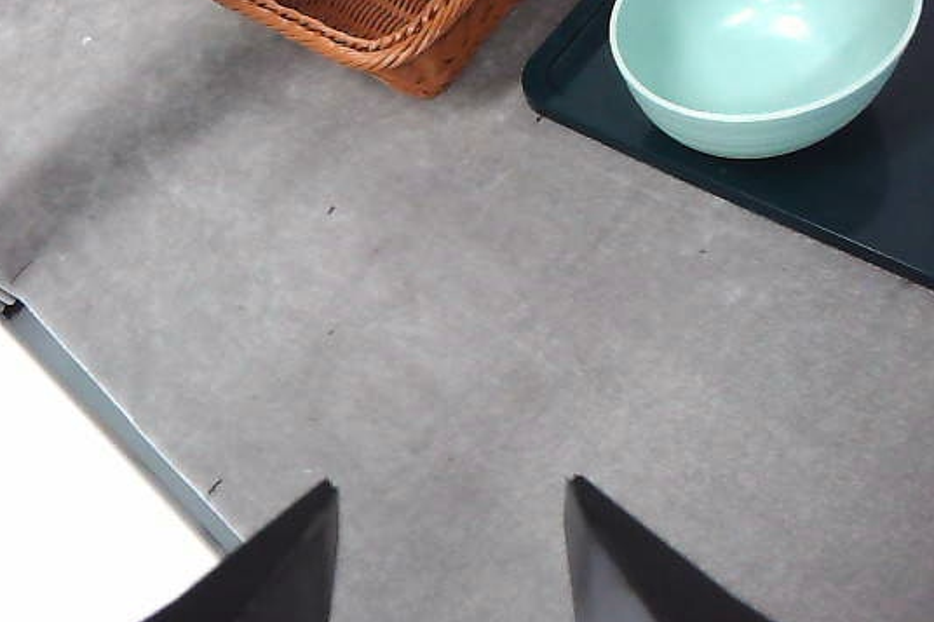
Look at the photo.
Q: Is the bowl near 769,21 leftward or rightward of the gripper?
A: right
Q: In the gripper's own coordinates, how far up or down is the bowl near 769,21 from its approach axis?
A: 6.7 cm up
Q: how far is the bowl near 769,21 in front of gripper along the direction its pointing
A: approx. 29.8 cm
